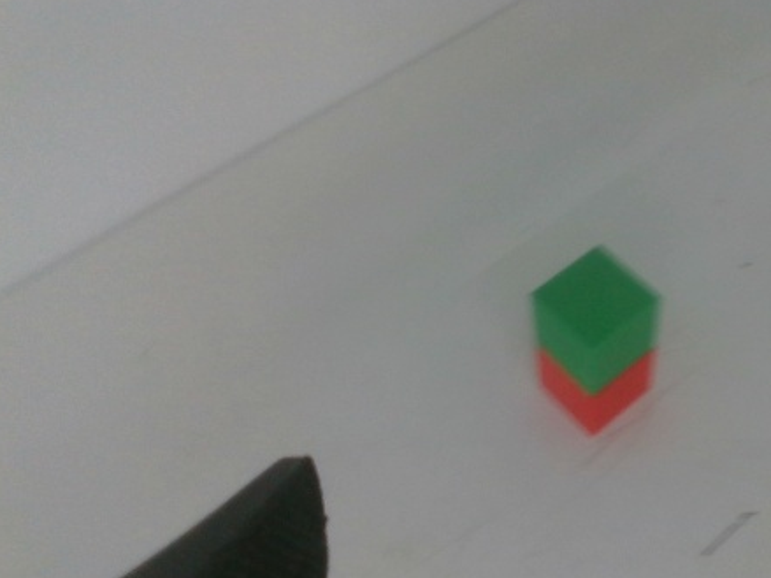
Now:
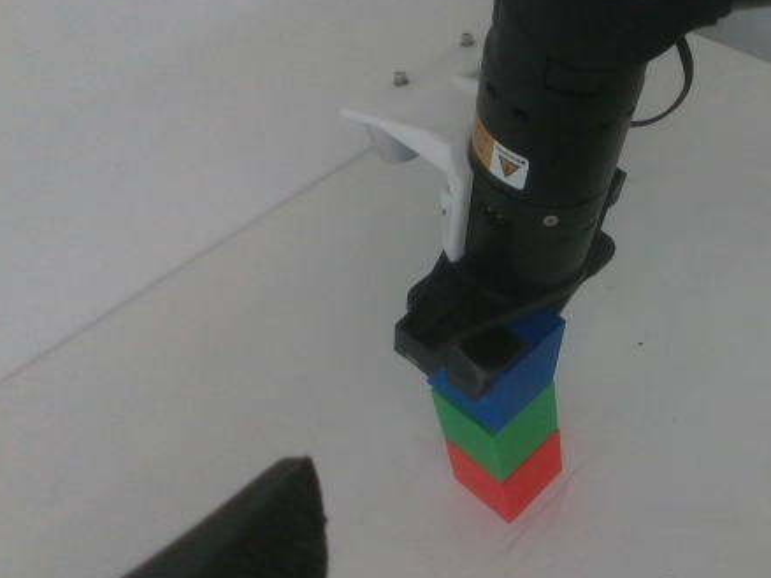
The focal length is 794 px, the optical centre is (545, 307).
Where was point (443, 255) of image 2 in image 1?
moved
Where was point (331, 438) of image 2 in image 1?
[417, 331]
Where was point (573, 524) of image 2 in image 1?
[658, 445]
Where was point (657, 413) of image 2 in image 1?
[757, 341]
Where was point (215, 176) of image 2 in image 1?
[316, 49]
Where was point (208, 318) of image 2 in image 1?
[301, 197]
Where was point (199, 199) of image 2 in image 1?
[299, 72]
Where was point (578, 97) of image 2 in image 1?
moved
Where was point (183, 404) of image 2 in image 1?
[274, 282]
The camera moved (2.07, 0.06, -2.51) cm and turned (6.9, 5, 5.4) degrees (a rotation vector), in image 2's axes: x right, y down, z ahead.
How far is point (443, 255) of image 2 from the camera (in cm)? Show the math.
Same point in image 1: it moved, so can't triangulate
Depth by eye ≈ 33.5 cm
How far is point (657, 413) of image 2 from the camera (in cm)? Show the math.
Same point in image 1: (757, 341)
Lens distortion: small
Without the rotation = (757, 341) rotated by (-6.9, -5, -5.4) degrees = (693, 419)
Shift in x = 693 - 657 = 36 px
Pixels from centre = 693 - 545 = 148 px
Depth = (focal length * move right - pixels from centre * move ahead) / shift = (794 * 2.07 - 148 * (-2.51)) / 36 = (1643.58 - (-371.48)) / 36 = 2015.06 / 36 = 56.0 cm
